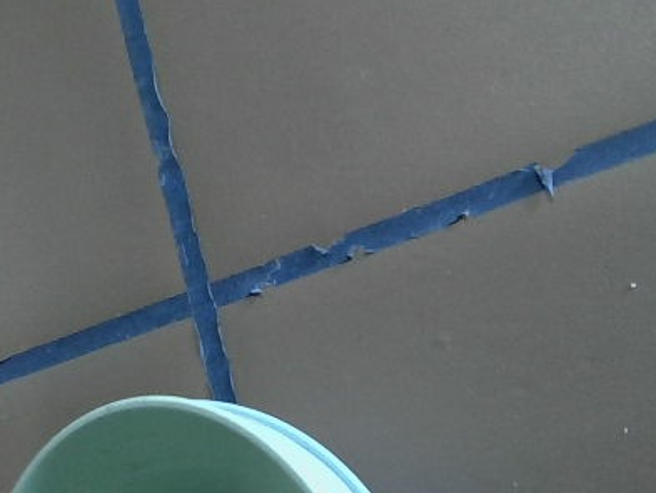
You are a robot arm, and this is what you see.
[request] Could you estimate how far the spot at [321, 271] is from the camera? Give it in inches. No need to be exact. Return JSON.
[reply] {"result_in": 11}
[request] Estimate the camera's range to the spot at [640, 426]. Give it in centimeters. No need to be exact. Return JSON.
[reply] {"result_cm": 24}
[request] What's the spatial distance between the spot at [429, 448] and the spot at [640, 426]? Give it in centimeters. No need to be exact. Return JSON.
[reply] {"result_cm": 6}
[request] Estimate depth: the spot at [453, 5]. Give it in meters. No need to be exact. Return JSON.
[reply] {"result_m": 0.28}
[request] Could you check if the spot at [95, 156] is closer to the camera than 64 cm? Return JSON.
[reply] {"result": true}
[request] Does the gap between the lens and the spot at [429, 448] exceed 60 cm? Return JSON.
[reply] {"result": false}
